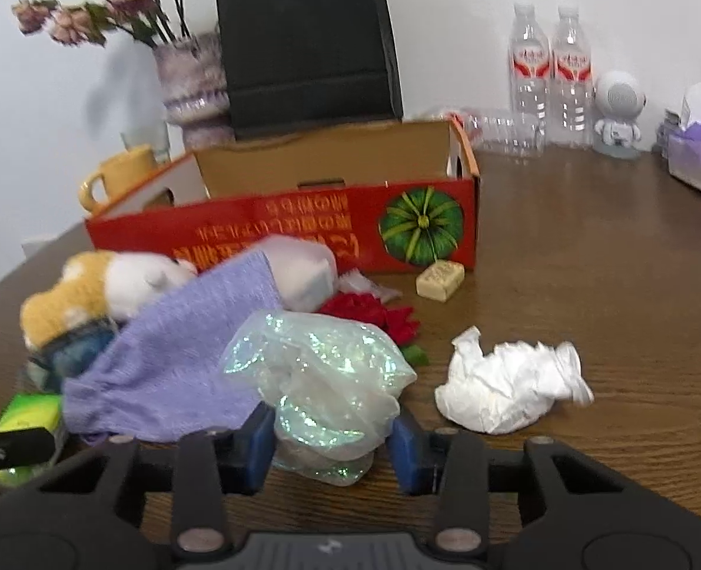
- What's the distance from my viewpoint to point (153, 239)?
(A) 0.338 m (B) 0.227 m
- (A)
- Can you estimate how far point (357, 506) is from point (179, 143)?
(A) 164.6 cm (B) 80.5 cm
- (B)
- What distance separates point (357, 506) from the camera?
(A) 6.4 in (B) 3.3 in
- (A)
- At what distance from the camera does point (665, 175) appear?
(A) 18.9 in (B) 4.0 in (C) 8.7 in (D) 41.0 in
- (A)
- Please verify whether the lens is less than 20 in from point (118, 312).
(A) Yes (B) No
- (A)
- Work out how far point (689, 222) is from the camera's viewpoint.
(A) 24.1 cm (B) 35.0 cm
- (B)
